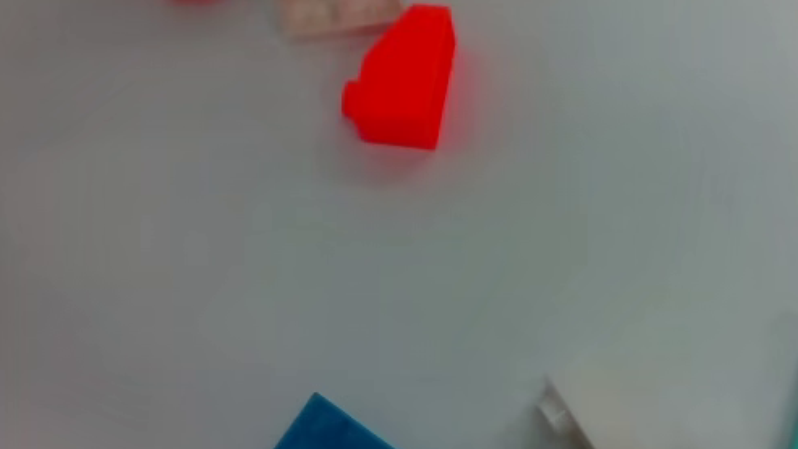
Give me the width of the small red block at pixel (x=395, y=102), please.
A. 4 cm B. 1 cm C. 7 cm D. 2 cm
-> D.
